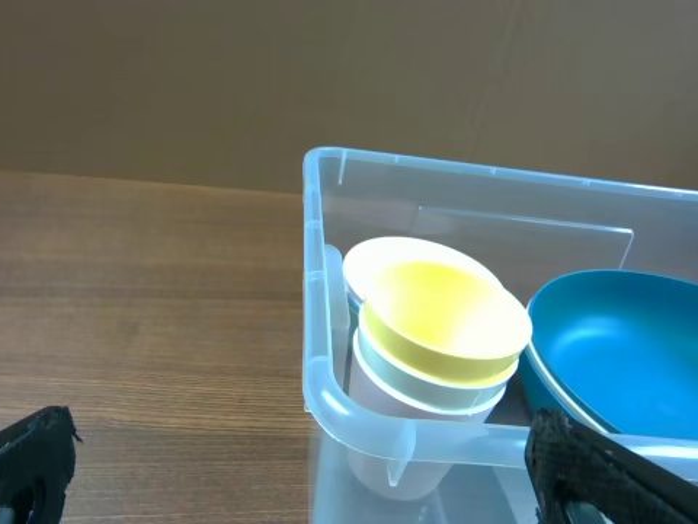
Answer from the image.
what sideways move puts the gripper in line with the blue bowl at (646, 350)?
Right: 26.6cm.
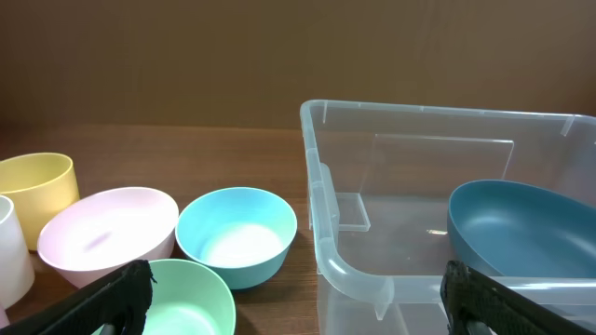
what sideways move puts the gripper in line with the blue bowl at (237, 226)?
Left: 7.3cm.
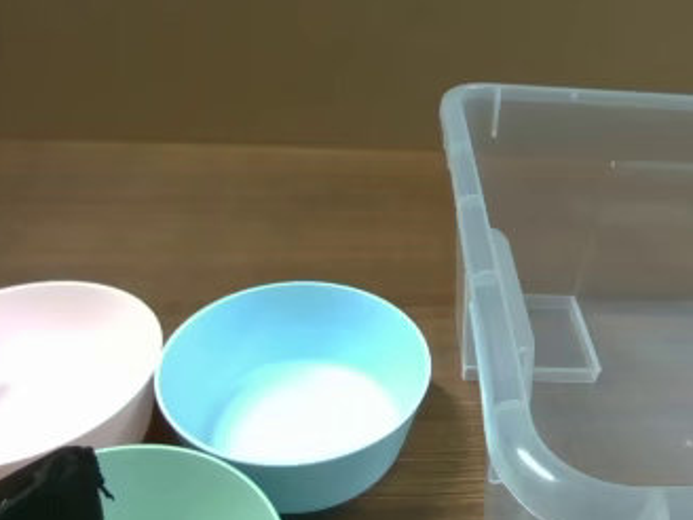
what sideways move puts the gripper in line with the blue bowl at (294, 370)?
Left: 7.3cm.
